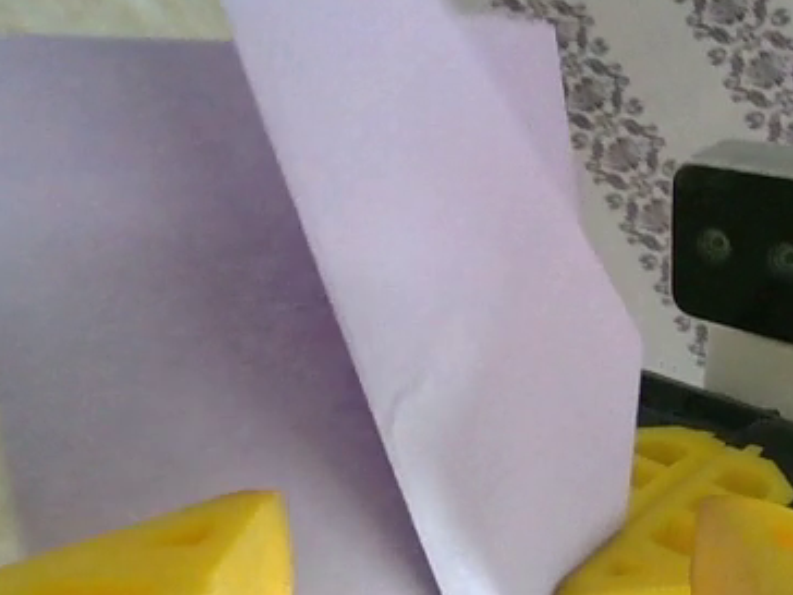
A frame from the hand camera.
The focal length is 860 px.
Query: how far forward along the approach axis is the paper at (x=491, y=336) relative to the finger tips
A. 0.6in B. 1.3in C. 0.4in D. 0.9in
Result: B
